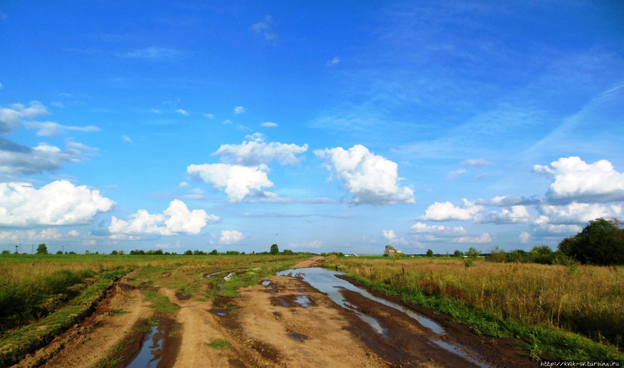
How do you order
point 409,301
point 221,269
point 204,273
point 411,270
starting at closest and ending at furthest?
1. point 409,301
2. point 411,270
3. point 204,273
4. point 221,269

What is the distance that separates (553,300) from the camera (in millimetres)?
10852

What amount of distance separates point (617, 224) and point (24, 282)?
52775mm

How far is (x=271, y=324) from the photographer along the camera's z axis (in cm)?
1136

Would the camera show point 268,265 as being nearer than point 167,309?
No

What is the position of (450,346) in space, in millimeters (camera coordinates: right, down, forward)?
(4191, 4922, 9234)

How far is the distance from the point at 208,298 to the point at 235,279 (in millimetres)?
10875

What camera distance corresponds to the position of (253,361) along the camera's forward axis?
24.0ft

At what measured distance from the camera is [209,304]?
1523 cm

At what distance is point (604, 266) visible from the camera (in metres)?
27.3

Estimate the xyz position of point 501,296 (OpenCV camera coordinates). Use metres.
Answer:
(8.32, 4.91, 13.34)

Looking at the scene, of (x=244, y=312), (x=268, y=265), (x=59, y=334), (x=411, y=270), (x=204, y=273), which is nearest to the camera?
(x=59, y=334)

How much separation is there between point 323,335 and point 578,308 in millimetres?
8510

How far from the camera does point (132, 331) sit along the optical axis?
33.3 ft

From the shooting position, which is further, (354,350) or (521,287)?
(521,287)

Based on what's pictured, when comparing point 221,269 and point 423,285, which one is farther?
point 221,269

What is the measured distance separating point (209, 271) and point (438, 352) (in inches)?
1368

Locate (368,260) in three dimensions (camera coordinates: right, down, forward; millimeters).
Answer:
(12413, 16621, 66562)

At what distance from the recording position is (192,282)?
2525 cm

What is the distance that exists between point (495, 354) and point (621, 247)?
117 feet

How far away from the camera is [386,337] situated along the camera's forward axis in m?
10.0

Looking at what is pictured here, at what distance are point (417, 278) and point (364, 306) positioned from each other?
7.13 metres

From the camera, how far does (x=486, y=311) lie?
40.5ft
